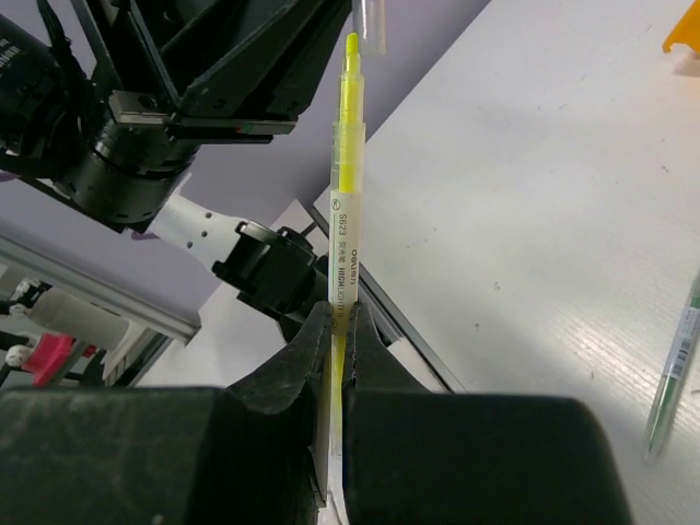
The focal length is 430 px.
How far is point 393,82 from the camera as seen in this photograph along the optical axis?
28.14 inches

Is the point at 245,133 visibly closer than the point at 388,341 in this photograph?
Yes

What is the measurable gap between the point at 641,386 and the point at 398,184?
1.230 ft

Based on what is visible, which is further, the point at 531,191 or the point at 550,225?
the point at 531,191

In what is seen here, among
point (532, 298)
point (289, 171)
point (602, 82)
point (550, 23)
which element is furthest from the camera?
point (289, 171)

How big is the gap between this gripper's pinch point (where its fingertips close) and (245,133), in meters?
0.090

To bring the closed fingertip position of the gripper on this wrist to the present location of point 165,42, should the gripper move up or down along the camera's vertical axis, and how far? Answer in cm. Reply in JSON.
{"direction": "up", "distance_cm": 9.9}

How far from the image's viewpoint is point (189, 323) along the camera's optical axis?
748 mm

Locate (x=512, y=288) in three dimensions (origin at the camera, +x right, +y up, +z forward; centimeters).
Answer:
(13.4, -2.5, 37.5)

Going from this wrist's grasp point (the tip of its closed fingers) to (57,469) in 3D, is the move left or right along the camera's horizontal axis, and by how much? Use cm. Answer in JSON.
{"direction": "left", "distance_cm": 1.6}

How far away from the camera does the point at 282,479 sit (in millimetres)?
58

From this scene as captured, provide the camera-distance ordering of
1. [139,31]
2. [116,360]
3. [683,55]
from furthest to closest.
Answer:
[116,360], [683,55], [139,31]

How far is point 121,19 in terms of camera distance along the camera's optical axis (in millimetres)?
162

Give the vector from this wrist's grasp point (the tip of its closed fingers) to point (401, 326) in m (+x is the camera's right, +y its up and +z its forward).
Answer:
(0.049, -0.049, 0.290)

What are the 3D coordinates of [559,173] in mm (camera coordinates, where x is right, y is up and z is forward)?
(189, 81, 405)

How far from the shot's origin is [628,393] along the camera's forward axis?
0.275m

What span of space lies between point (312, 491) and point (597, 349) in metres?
0.291

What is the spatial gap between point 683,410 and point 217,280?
2.228 feet

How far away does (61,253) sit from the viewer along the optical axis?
638 millimetres

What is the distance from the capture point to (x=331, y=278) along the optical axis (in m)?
0.138

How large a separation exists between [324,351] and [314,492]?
0.034m

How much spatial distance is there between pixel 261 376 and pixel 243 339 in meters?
0.573

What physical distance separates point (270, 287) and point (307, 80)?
27.4 cm

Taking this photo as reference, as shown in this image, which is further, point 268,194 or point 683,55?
point 268,194

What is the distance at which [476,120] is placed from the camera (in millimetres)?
531

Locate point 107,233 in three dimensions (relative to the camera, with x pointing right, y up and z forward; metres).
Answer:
(-0.385, 0.039, 0.651)

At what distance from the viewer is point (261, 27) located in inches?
5.40
